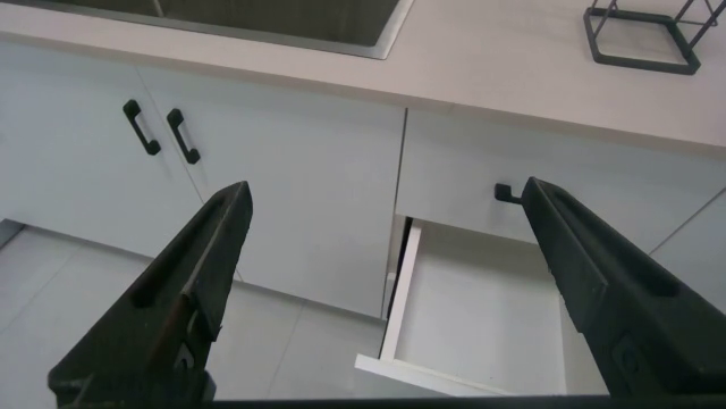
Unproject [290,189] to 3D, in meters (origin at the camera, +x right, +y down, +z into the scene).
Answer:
(-0.120, -0.034, 0.644)

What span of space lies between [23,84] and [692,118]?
0.977 metres

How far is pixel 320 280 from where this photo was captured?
88.2 centimetres

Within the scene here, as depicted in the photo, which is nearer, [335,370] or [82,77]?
[82,77]

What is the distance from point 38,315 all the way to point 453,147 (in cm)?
123.7

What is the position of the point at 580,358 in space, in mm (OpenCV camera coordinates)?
(364, 247, 603)

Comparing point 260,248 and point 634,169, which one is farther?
point 260,248

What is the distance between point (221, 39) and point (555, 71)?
454 millimetres

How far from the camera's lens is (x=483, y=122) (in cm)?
44.3

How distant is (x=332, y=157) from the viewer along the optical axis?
0.558 metres

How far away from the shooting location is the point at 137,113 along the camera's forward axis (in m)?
0.578

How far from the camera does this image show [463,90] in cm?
44.6

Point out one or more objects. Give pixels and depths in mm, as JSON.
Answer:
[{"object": "open drawer", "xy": [477, 318], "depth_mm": 703}]

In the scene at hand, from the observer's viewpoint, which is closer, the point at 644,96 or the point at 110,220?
the point at 644,96

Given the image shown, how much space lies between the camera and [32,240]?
46.61 inches

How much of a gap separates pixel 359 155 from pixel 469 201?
0.181 metres

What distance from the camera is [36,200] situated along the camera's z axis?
95.2 centimetres

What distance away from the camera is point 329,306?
3.550 ft
